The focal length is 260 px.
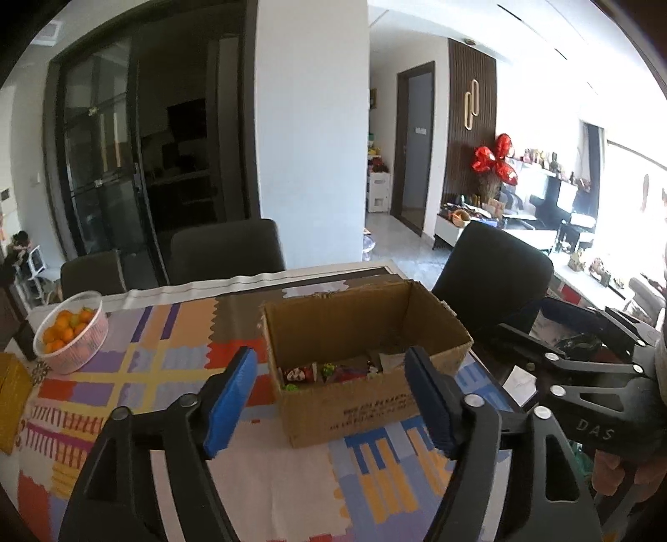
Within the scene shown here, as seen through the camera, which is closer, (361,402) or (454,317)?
(361,402)

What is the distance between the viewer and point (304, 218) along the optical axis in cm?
141.4

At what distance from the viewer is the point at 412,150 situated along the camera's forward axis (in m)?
3.05

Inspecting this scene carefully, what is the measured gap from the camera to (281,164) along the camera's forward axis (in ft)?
3.99

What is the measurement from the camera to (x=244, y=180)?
127.6 cm

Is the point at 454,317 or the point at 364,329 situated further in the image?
the point at 364,329

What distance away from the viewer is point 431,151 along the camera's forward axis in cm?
232.1

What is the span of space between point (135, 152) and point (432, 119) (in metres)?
2.64

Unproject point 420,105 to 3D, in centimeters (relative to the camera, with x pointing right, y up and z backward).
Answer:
(115.3, 228.8, -256.3)

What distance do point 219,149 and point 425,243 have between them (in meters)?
2.33

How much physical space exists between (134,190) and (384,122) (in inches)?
133.06

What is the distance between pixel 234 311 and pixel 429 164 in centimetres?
262.1

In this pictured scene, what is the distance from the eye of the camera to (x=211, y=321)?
0.52 metres

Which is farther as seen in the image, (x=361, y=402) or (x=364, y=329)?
(x=364, y=329)

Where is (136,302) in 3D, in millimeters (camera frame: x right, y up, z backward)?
(-543, -52, -567)

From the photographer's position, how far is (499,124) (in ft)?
6.31

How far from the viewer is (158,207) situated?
276.0cm

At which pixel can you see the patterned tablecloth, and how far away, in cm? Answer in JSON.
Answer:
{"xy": [146, 367], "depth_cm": 39.0}
